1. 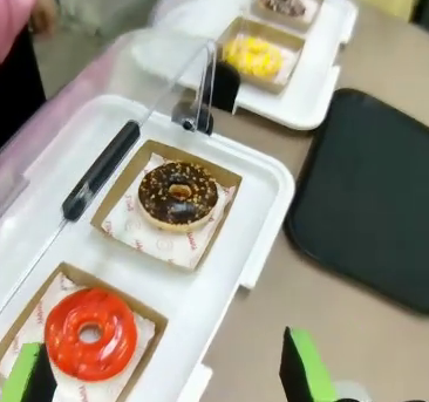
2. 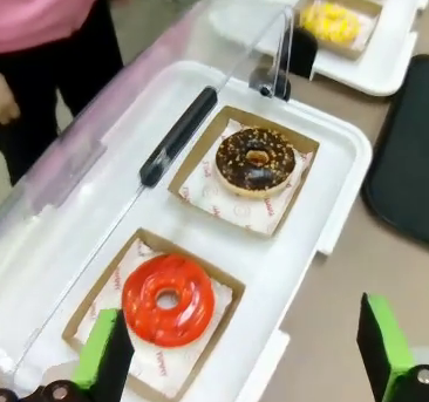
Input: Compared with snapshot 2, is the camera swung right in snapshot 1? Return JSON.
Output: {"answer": "yes"}
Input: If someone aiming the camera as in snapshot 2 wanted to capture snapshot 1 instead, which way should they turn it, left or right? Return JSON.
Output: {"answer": "right"}
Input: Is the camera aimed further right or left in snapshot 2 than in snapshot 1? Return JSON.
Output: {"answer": "left"}
